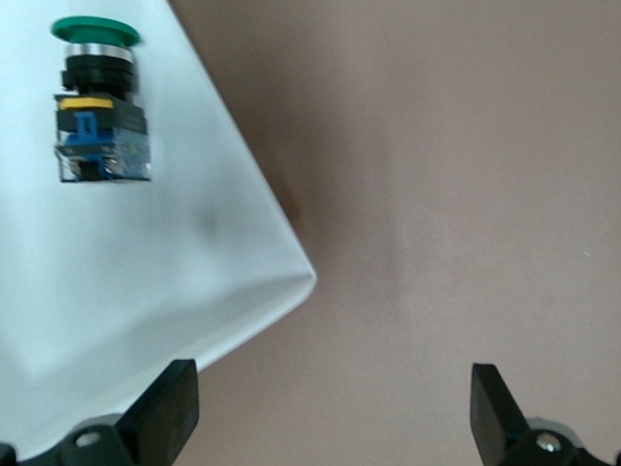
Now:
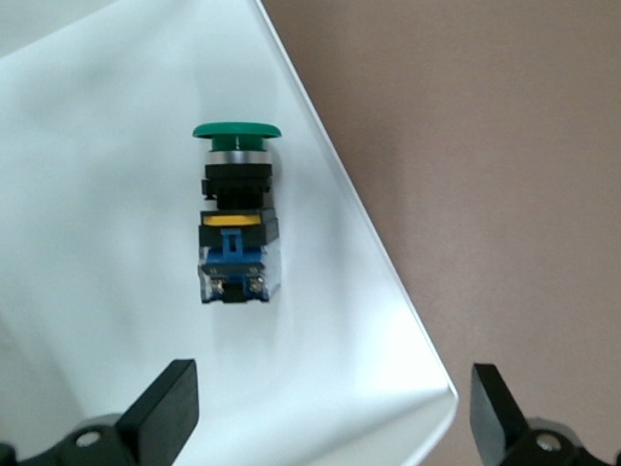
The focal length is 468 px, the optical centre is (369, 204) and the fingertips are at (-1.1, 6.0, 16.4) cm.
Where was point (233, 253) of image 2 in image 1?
[88, 135]
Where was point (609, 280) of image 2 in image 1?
[490, 195]
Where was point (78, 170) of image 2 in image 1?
out of view
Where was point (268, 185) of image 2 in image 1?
[128, 81]
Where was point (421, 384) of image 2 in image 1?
[283, 267]
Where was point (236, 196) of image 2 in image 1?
[93, 84]
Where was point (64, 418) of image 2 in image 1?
out of view
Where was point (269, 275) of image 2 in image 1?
[126, 159]
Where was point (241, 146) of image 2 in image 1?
[99, 42]
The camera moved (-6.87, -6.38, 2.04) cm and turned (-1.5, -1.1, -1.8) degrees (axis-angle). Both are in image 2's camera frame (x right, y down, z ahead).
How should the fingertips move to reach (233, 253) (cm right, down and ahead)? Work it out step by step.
Match in image 1: (88, 135)
Lens distortion: small
With the camera's turn undone = (88, 135) rotated by (1.5, 1.1, 1.8) degrees = (101, 115)
Shift in y = 115 - 253 = -138 px
Pixels from centre = 115 - 204 = -89 px
Depth = (focal length * move down - pixels from centre * move ahead) / shift = (468 * (-6.38) - (-89) * 2.04) / (-138) = (-2985.84 - (-181.56)) / (-138) = -2804.28 / (-138) = 20.3 cm
Right of the camera = (x - centre x) * depth / focal length = (233 - 369) * 20.3 / 468 = -5.9 cm
Down from the camera = (y - centre y) * depth / focal length = (253 - 204) * 20.3 / 468 = 2.1 cm
From the fingertips = (right, down, depth) - fingertips = (-5.9, 2.1, 20.3) - (-1.1, 6.0, 16.4) = (-4.8, -3.9, 3.9) cm
Between the fingers? no
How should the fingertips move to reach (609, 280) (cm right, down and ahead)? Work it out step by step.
Match in image 1: (490, 195)
Lens distortion: small
With the camera's turn undone = (490, 195) rotated by (1.5, 1.1, 1.8) degrees = (500, 187)
Shift in x = 500 - 609 = -109 px
Pixels from centre = 500 - 369 = 131 px
Depth = (focal length * move right - pixels from centre * move ahead) / shift = (468 * (-6.87) - 131 * 2.04) / (-109) = (-3215.16 - 267.24) / (-109) = -3482.4 / (-109) = 31.9 cm
Right of the camera = (x - centre x) * depth / focal length = (609 - 369) * 31.9 / 468 = 16.4 cm
Down from the camera = (y - centre y) * depth / focal length = (280 - 204) * 31.9 / 468 = 5.2 cm
From the fingertips = (right, down, depth) - fingertips = (16.4, 5.2, 31.9) - (-1.1, 6.0, 16.4) = (17.5, -0.8, 15.5) cm
Between the fingers? no
